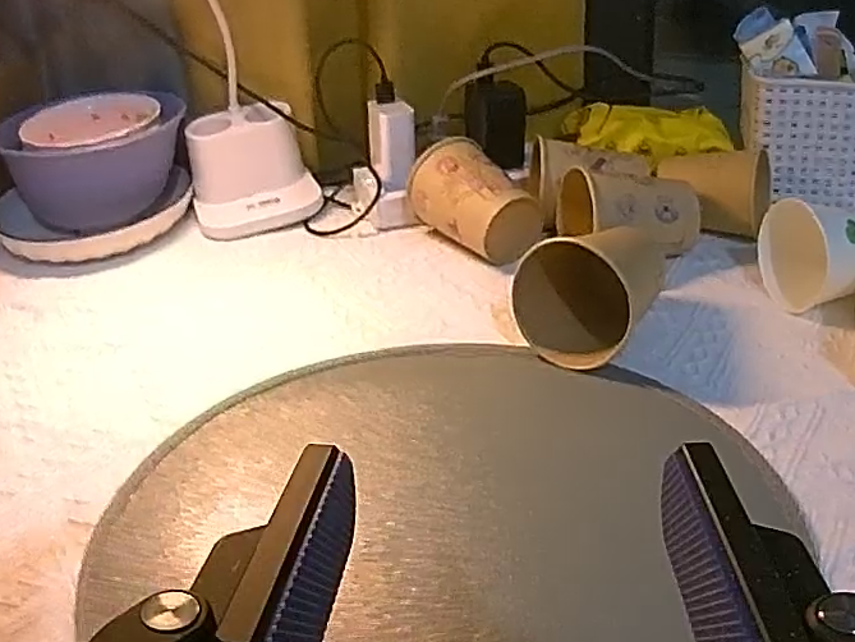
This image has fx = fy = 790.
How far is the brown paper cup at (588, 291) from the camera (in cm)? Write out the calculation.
True size ~ 7.1 cm
Opposite edges: (528, 251), (636, 323)
Apparent size = sqrt((636 - 528)**2 + (323 - 251)**2) = 130 px
Depth = focal length * true size / apparent size = 790 * 7.1 / 130 = 43.1 cm
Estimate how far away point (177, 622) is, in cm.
7.3
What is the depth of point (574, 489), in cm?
34.5
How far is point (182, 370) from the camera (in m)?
0.43
